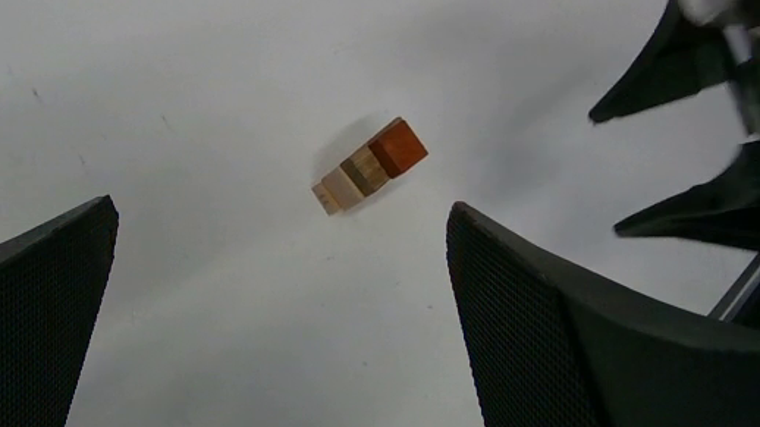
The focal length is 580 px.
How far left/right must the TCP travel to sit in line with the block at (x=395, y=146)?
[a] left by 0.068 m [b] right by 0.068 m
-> [b]
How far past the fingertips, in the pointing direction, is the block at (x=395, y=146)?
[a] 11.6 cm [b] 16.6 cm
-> [b]
